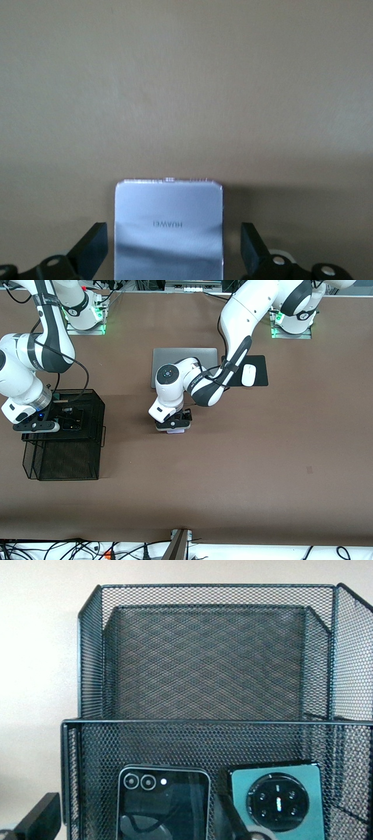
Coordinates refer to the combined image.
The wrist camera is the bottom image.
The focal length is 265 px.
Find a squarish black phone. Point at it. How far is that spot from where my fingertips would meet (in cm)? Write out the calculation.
Where the fingertips would meet: pixel (139, 800), depth ≈ 16.4 cm
Squarish black phone: pixel (162, 816), depth ≈ 21.0 cm
Forward = object depth - fingertip depth = 21.0 - 16.4 = 4.6 cm
Right of the fingertips ≈ 1.5 cm
Down from the fingertips ≈ 3.0 cm
Total distance = √(forward² + right² + down²) = √(4.6² + 1.5² + 3.0²) = 5.7 cm
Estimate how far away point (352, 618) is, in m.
0.237
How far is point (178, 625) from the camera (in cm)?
34.0
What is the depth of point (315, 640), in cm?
30.6
